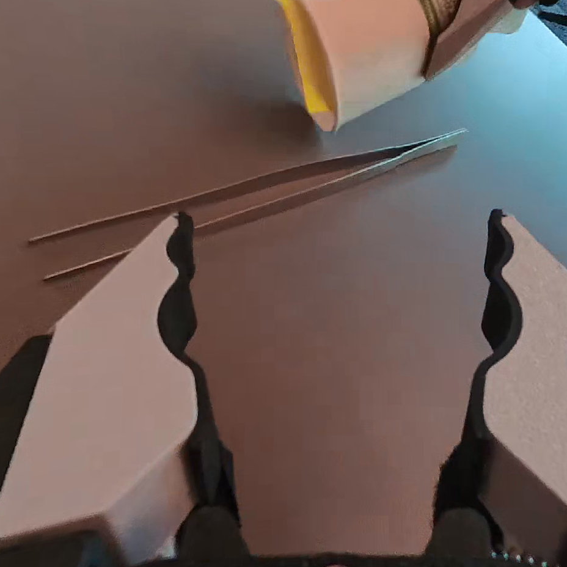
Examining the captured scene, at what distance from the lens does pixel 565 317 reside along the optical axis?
8.6 centimetres

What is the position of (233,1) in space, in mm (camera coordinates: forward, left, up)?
(401, 37, 235)

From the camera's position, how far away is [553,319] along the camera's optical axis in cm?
8.6

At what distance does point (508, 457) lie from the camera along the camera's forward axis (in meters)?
0.066

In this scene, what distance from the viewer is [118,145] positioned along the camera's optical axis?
30.7 centimetres

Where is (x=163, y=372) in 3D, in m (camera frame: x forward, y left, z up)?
(0.085, 0.018, -0.014)

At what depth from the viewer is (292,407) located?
24.5 cm

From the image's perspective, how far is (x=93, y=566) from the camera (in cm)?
6.2

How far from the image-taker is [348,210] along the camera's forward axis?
313mm

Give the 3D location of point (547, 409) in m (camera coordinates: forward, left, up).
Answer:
(0.071, -0.041, -0.019)

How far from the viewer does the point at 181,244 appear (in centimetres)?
12.2

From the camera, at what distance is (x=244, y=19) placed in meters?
0.393
